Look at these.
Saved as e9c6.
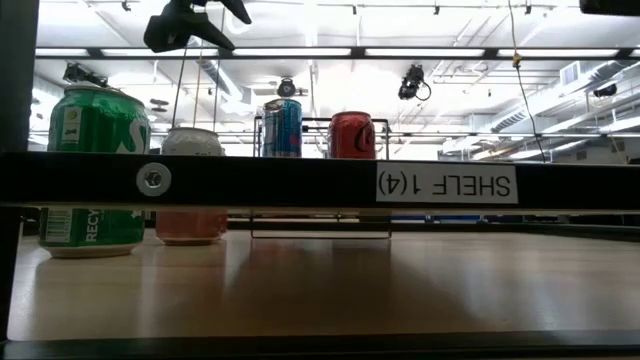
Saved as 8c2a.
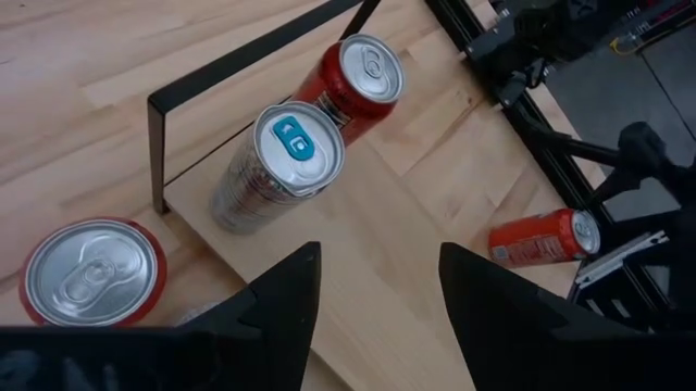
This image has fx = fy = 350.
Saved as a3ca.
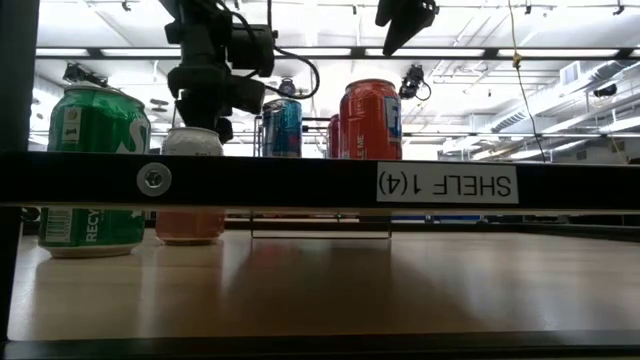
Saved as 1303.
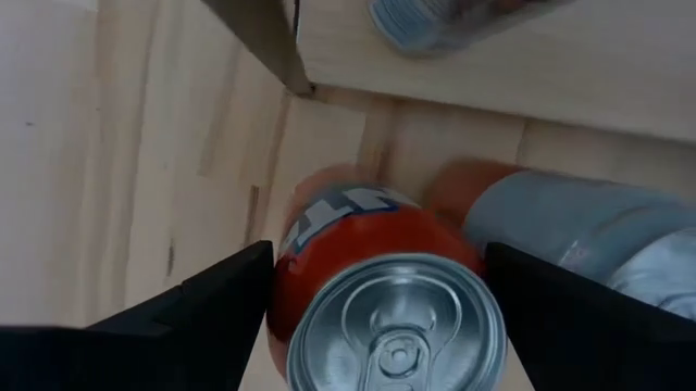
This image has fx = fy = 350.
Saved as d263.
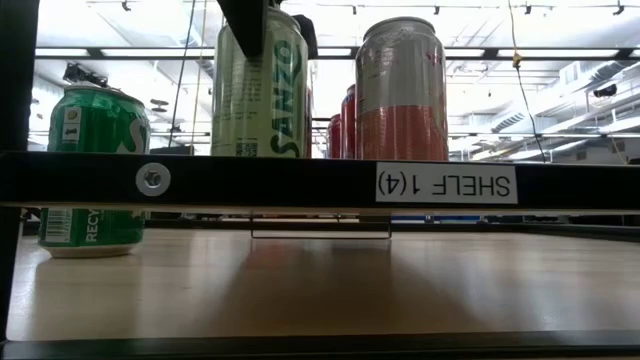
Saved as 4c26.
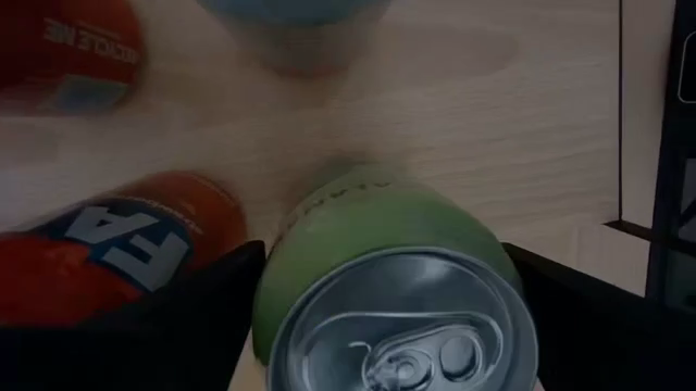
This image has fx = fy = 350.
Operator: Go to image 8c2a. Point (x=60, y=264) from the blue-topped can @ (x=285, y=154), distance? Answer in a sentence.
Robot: In the real scene, point (x=60, y=264) and the blue-topped can @ (x=285, y=154) are separated by 123 mm, point to point.
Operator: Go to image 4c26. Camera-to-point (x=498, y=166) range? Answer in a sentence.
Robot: By my estimate, point (x=498, y=166) is 193 mm from the camera.
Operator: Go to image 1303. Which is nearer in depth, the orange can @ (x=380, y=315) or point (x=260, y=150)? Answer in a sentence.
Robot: Comparing the orange can @ (x=380, y=315) with point (x=260, y=150), the nearer to the camera is the orange can @ (x=380, y=315).
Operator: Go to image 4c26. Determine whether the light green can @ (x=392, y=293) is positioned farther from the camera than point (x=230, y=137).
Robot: no
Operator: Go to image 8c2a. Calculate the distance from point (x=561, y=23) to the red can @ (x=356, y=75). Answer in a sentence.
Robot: A straight line from point (x=561, y=23) to the red can @ (x=356, y=75) would be 393 mm long.
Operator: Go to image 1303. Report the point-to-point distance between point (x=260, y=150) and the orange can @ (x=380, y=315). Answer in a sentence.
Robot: The real-world distance between point (x=260, y=150) and the orange can @ (x=380, y=315) is approximately 131 mm.
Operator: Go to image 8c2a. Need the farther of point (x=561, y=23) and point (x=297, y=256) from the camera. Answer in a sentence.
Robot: Given point (x=561, y=23) and point (x=297, y=256), the farther one from the lens is point (x=561, y=23).
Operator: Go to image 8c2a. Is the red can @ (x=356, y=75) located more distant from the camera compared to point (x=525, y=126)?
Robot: no
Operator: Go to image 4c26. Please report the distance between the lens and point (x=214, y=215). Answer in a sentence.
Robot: The z-distance from the camera to point (x=214, y=215) is 141 mm.
